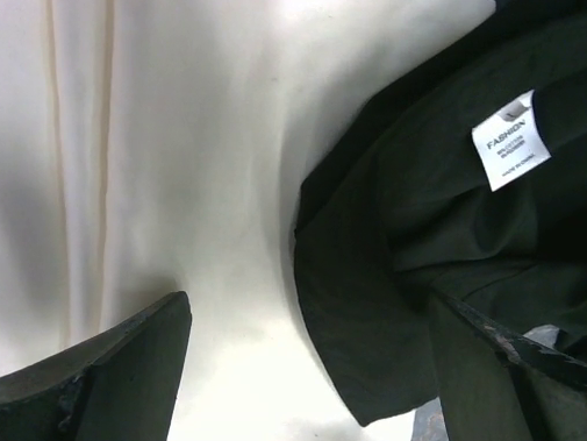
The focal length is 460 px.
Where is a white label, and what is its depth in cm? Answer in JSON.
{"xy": [508, 142], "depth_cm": 18.6}
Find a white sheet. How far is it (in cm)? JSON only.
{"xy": [136, 116], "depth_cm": 12.2}
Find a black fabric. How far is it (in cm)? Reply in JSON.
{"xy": [570, 249], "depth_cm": 21.9}
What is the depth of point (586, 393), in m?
0.069
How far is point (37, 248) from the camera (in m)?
0.126
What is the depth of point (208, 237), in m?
0.147
